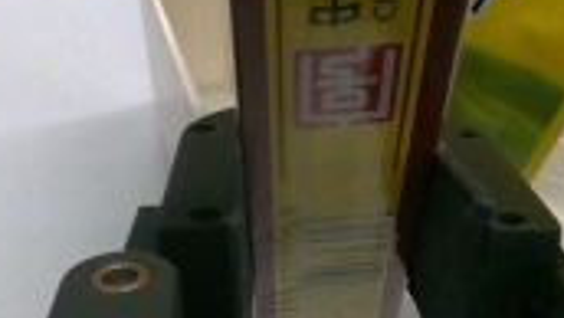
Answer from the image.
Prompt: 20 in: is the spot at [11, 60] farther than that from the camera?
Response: Nope.

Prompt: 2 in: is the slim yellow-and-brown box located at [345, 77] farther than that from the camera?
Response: Yep.

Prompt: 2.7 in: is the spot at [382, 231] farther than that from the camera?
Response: Yep.

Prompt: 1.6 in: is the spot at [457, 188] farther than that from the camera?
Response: Yep.

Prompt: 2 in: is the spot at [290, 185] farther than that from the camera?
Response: Yep.

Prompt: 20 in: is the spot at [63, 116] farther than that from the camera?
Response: Nope.

